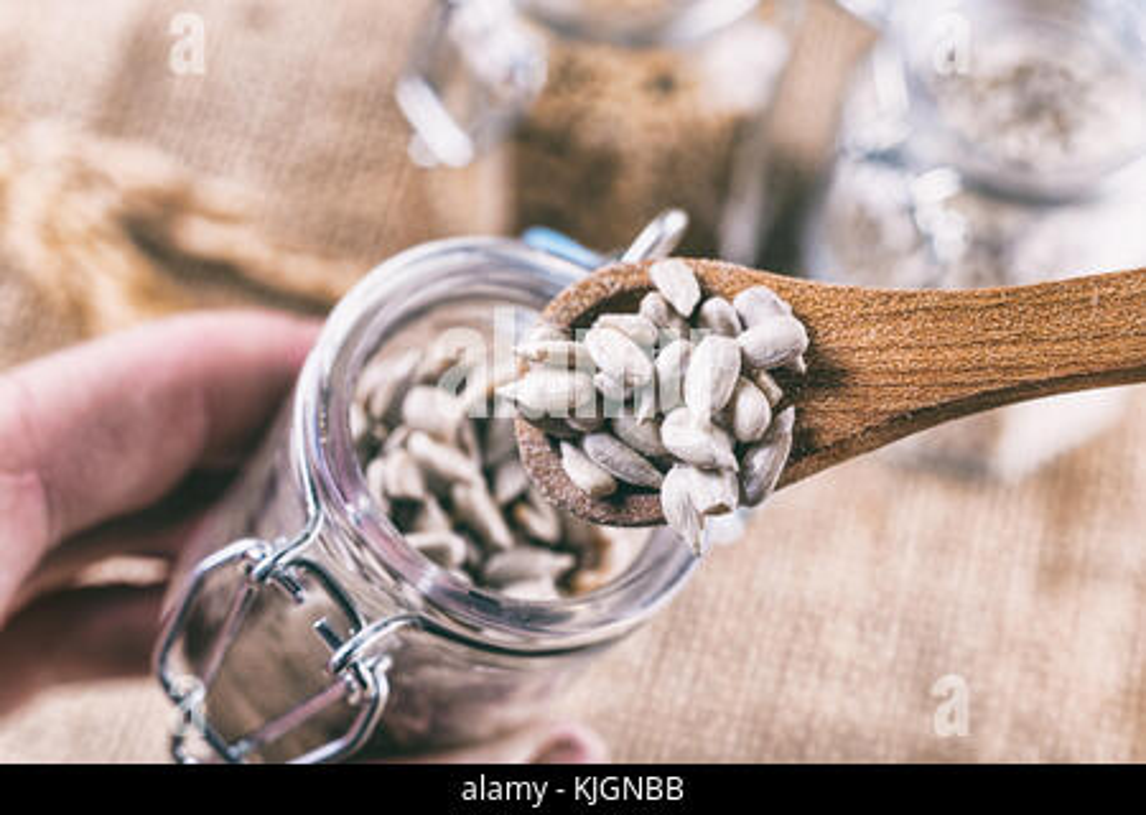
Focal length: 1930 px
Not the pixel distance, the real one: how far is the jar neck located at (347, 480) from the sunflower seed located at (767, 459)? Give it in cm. 6.7 centimeters
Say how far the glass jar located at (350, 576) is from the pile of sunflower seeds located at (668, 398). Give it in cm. 6.2 centimeters
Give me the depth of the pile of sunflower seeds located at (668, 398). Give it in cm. 28.0 centimeters
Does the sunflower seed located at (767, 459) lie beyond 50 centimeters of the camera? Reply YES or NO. NO
